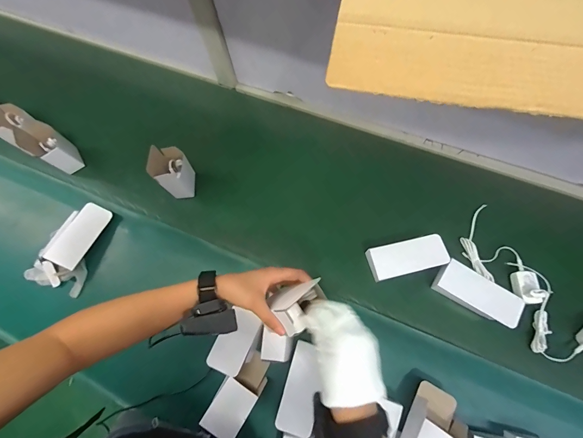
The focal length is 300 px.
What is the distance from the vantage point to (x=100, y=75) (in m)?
1.127

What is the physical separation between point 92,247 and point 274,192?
0.441 m

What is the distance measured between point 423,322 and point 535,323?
0.198 m

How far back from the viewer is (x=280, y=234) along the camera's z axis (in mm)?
814

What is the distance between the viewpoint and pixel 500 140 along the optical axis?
2.194 feet

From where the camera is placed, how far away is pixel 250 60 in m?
0.733

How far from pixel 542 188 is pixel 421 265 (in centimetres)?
33.2

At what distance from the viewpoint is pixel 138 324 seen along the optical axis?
0.389m

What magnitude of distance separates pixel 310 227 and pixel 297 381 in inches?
15.22

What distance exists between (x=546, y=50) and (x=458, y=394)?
579 mm

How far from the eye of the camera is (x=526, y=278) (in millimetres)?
590

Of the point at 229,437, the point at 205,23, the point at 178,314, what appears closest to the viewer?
the point at 178,314

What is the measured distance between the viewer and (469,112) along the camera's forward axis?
0.662 metres

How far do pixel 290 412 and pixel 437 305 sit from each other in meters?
0.360

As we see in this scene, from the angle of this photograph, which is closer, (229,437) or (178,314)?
(178,314)

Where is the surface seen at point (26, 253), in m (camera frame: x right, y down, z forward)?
(-0.777, 0.101, 0.887)

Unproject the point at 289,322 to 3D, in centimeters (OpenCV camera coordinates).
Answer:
(-0.3, 13.8, 40.4)

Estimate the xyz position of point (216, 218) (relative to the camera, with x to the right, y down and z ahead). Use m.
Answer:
(-0.197, -0.002, 0.793)

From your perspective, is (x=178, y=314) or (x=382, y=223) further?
(x=382, y=223)

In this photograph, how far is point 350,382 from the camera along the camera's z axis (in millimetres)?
305

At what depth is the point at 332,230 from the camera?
0.811 m

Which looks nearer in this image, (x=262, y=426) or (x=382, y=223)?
(x=262, y=426)

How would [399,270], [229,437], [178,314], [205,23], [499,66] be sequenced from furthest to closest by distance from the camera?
[205,23] > [399,270] > [229,437] > [178,314] > [499,66]
